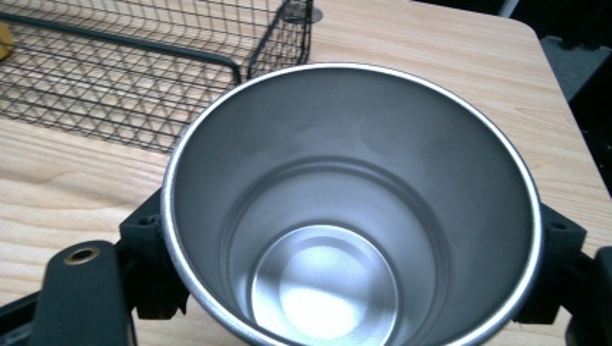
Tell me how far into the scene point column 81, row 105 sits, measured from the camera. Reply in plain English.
The estimated depth of point column 81, row 105 from the camera is 21.5 cm.
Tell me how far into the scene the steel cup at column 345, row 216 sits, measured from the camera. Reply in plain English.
The estimated depth of the steel cup at column 345, row 216 from the camera is 11.1 cm.
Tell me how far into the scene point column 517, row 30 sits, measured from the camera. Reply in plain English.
The estimated depth of point column 517, row 30 from the camera is 33.8 cm.
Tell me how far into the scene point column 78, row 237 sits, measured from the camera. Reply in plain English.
The estimated depth of point column 78, row 237 from the camera is 15.7 cm.
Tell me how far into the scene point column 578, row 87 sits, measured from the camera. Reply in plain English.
The estimated depth of point column 578, row 87 from the camera is 140.2 cm.
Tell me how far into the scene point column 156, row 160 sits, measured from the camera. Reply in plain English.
The estimated depth of point column 156, row 160 from the camera is 19.1 cm.
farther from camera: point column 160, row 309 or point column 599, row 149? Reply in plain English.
As for point column 160, row 309 and point column 599, row 149, the farther away is point column 599, row 149.
